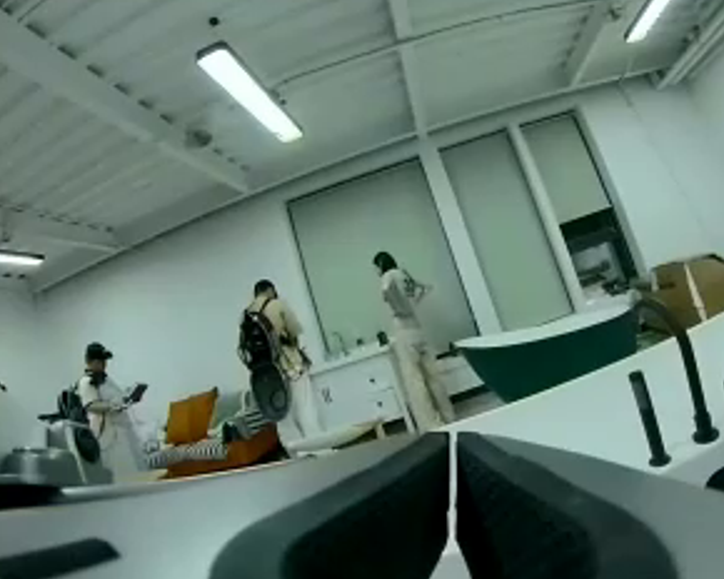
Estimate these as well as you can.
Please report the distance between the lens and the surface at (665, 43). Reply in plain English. The camera is separated from the surface at (665, 43) by 2.691 meters.
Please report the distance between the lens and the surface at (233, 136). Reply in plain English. The camera is separated from the surface at (233, 136) by 3.201 meters.
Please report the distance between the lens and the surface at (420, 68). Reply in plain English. The camera is separated from the surface at (420, 68) by 2.835 meters.
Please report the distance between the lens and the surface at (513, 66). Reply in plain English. The camera is separated from the surface at (513, 66) by 3.010 meters.
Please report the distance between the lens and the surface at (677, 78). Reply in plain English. The camera is separated from the surface at (677, 78) by 2.825 meters.
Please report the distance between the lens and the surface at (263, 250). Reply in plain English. The camera is separated from the surface at (263, 250) by 4.143 meters.
